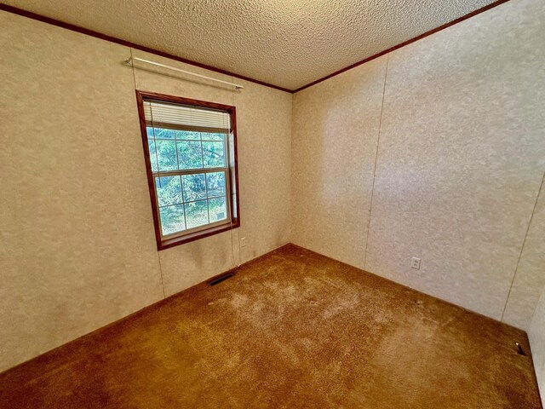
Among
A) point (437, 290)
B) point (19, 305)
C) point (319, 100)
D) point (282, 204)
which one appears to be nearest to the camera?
point (19, 305)

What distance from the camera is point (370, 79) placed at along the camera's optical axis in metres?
2.12

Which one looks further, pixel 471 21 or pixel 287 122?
pixel 287 122

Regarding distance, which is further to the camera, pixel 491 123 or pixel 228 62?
pixel 228 62

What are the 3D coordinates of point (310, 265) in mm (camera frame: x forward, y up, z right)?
(2654, -777, 484)

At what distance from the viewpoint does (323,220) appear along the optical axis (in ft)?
9.21

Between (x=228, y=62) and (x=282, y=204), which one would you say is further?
(x=282, y=204)

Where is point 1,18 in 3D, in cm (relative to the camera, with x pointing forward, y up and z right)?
(118, 106, -154)

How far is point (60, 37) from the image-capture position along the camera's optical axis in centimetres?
135

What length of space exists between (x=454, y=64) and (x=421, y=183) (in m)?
0.96

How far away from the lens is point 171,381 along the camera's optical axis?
4.23 feet

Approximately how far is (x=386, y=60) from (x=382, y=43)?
20 centimetres

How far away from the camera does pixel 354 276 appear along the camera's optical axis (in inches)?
94.0

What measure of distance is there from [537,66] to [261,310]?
2677 mm

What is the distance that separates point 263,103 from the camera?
101 inches

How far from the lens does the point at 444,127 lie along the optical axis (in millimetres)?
1749

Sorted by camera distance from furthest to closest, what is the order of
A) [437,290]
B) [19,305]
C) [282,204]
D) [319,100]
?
1. [282,204]
2. [319,100]
3. [437,290]
4. [19,305]

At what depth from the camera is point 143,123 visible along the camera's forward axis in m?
1.71

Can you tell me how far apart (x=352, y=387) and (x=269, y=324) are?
71cm

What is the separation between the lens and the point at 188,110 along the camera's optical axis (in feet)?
6.54

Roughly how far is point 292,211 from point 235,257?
44.7 inches

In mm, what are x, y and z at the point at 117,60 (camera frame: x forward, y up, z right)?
(1567, 1081, -1165)

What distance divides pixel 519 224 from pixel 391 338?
1.27m
